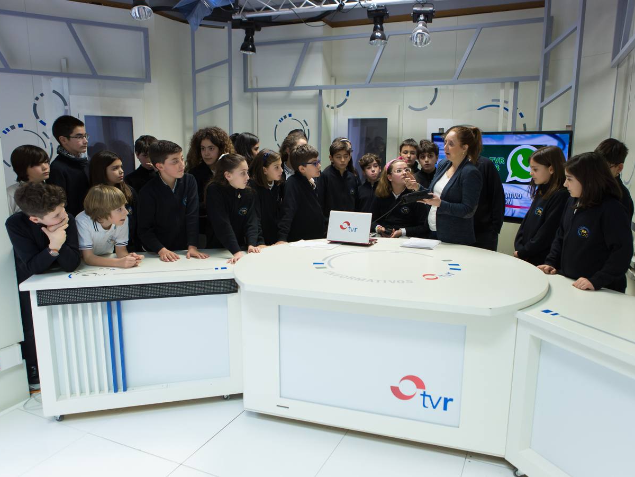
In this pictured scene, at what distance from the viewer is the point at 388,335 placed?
6.54 ft

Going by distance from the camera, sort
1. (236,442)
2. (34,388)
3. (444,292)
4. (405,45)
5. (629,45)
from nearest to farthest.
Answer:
(444,292) → (236,442) → (34,388) → (629,45) → (405,45)

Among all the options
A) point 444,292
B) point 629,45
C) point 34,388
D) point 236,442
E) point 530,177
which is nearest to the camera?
point 444,292

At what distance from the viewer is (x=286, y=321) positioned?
7.10ft

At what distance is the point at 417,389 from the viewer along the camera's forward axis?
1.98 meters

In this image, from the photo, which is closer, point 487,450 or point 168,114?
point 487,450

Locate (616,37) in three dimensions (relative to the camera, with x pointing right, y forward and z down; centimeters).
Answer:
(275, 390, -184)

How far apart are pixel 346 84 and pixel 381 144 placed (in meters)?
0.91

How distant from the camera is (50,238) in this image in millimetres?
2283

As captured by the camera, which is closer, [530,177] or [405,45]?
[530,177]

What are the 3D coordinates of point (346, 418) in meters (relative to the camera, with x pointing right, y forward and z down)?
(0.14, 2.12, 0.88)

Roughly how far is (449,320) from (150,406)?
1761 millimetres

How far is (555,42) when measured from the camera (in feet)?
13.7

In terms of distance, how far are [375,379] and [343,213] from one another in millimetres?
1182

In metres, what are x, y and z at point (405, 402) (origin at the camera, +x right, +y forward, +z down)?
(0.41, 2.02, 0.77)

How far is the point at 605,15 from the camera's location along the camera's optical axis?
4.07 meters

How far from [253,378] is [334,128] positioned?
13.7 feet

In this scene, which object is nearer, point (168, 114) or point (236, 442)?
point (236, 442)

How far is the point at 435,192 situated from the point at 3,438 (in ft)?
9.25

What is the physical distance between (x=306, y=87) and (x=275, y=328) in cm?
432

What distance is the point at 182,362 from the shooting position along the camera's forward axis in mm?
2452

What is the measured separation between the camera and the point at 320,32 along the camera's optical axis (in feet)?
18.8

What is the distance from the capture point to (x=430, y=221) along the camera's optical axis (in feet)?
9.95
